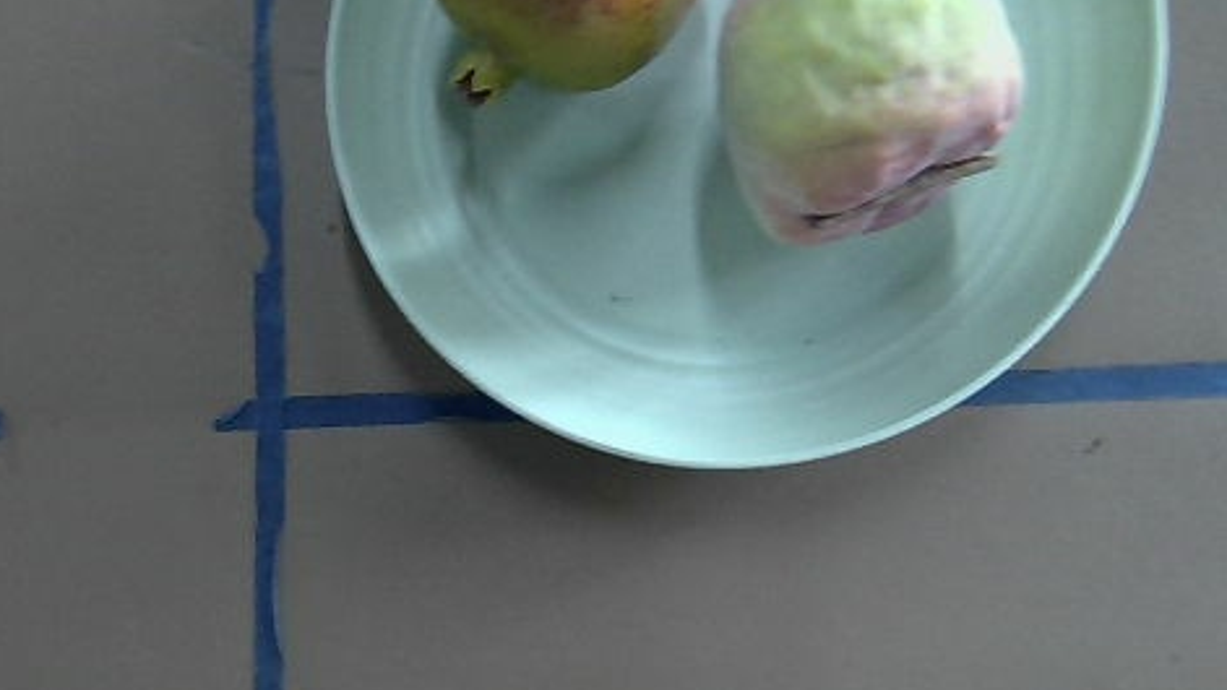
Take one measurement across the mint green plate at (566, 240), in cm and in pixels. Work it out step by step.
Physical span ~ 22.4 cm
Edges: (332, 140), (1152, 140)
Span in the image = 1152 - 332 = 820 px
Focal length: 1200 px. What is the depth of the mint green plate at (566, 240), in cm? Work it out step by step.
Depth = focal length * physical span / span in the image = 1200 * 22.4 / 820 = 32.8 cm
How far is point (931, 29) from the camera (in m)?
0.28
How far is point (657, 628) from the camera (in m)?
0.36
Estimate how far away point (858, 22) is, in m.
0.28
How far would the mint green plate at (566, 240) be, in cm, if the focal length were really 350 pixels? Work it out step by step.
Depth = focal length * physical span / span in the image = 350 * 22.4 / 820 = 9.6 cm
